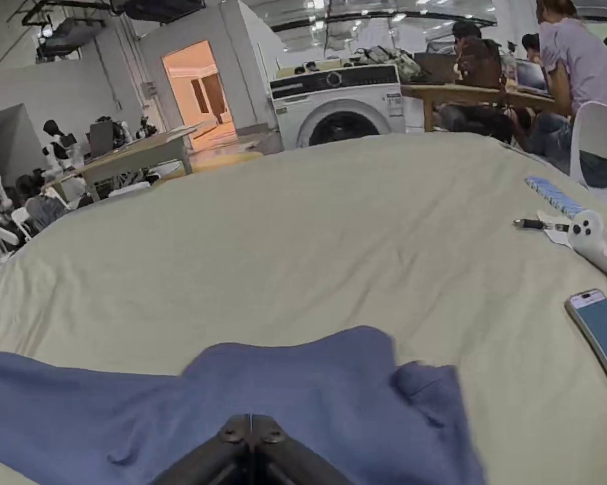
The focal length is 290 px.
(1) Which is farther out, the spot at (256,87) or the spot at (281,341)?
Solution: the spot at (256,87)
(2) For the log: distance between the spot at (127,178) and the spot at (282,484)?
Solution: about 3435 millimetres
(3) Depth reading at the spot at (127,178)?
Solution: about 2775 millimetres
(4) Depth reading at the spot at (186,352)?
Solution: about 253 millimetres
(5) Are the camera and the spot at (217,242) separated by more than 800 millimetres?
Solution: nope
